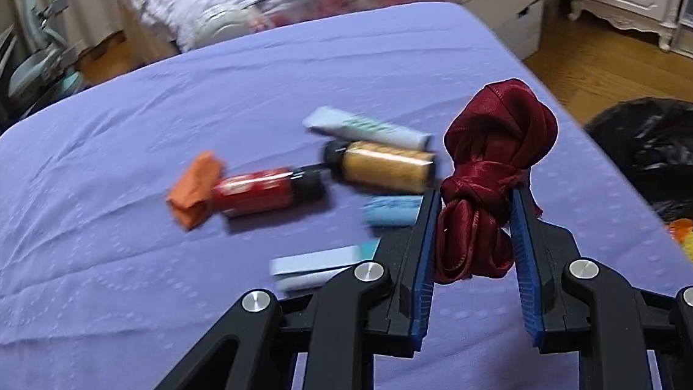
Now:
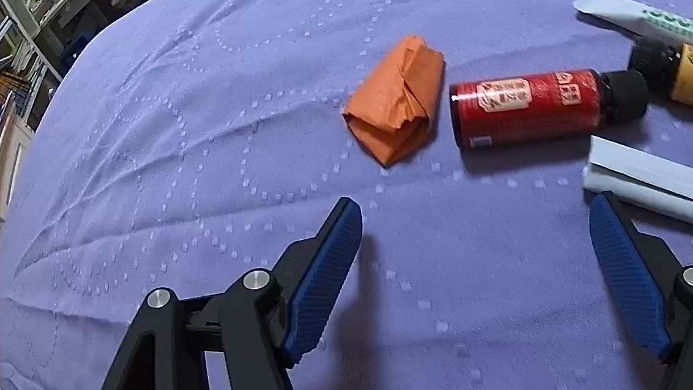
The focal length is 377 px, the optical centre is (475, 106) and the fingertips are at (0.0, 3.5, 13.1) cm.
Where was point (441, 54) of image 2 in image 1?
[223, 162]
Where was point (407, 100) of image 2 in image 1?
[197, 190]
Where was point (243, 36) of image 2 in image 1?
[115, 148]
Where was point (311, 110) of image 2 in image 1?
[153, 199]
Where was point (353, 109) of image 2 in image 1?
[172, 197]
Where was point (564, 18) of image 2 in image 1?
[301, 131]
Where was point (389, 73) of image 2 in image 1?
[190, 175]
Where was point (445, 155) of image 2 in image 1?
[218, 222]
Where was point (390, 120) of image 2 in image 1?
[185, 203]
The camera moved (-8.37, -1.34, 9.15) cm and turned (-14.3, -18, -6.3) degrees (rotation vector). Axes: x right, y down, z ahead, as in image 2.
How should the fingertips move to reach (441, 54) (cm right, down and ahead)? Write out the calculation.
In image 1: (223, 162)
Lens distortion: too large to triangulate
Estimated depth ≈ 16.7 cm
Right of the camera = (x − centre x) × depth ÷ focal length = (441 − 475) × 16.7 ÷ 377 = -1.5 cm
Down from the camera = (y − centre y) × depth ÷ focal length = (54 − 106) × 16.7 ÷ 377 = -2.3 cm
Offset = (right, down, depth) − fingertips = (-1.5, -2.3, 16.7) − (0.0, 3.5, 13.1) = (-1.5, -5.8, 3.6) cm
Would the fingertips close on that exact spot? no
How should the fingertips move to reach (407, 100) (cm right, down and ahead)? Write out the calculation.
In image 1: (197, 190)
Lens distortion: too large to triangulate
Estimated depth ≈ 14.1 cm
Right of the camera = (x − centre x) × depth ÷ focal length = (407 − 475) × 14.1 ÷ 377 = -2.5 cm
Down from the camera = (y − centre y) × depth ÷ focal length = (100 − 106) × 14.1 ÷ 377 = -0.2 cm
Offset = (right, down, depth) − fingertips = (-2.5, -0.2, 14.1) − (0.0, 3.5, 13.1) = (-2.5, -3.7, 1.0) cm
Would the fingertips close on that exact spot? no
